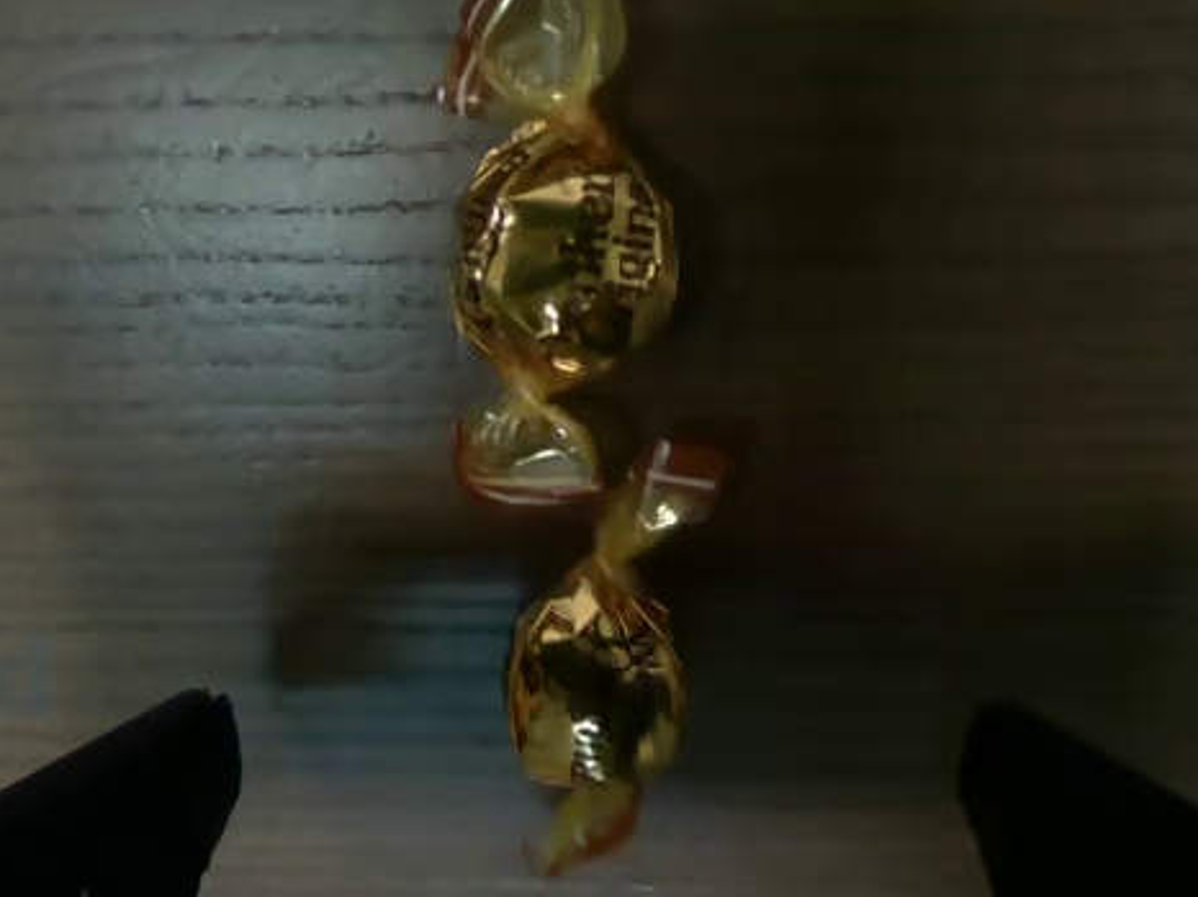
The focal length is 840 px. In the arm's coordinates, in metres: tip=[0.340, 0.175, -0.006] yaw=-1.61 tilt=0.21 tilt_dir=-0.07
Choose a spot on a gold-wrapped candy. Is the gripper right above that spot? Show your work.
Gold-wrapped candy: at (597, 682)
Where the gripper would land: (610, 700)
Gap right in the picture ≈ -0.001 m
Gap up in the picture ≈ 0.004 m
Picture right, in the arm's axes = (cos(yaw), sin(yaw)) = (cos(-1.61), sin(-1.61)) = (-0.039, -0.999)
Picture up, in the arm's axes = (-sin(yaw), cos(yaw)) = (0.999, -0.039)
Move = gap right × picture right + gap up × picture up = -0.001 × (-0.039, -0.999) + 0.004 × (0.999, -0.039) = (0.004, 0.001) m
Goal = tip + move = (0.340, 0.175) + (0.004, 0.001) = (0.344, 0.176) m
Length of the move = √(0.004² + 0.001²) = 0.004 m
Lined up (within 0.02 m)? 0.004 < 0.02, so yes
